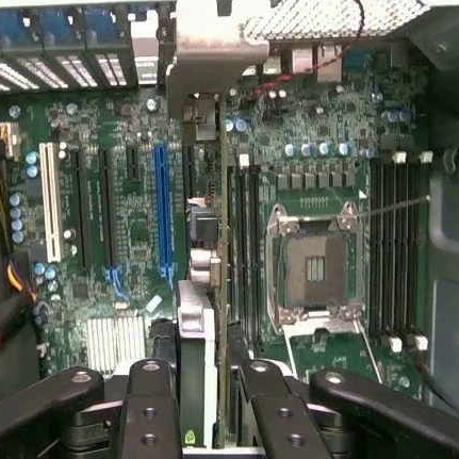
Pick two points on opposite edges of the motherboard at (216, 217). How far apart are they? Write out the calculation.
Physical size ≈ 31.8 cm
Edge pixels: (11, 212), (426, 223)
Size in pixels = sqrt((426 - 11)^2 + (223 - 212)^2) = 415 px
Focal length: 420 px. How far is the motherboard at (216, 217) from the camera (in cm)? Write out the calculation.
Depth = focal length * physical size / size in pixels = 420 * 31.8 / 415 = 32.2 cm
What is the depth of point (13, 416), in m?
0.083
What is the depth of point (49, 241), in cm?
30.3
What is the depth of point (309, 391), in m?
0.101
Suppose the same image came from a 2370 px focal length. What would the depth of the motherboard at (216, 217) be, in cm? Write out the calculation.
Depth = focal length * physical size / size in pixels = 2370 * 31.8 / 415 = 181.6 cm
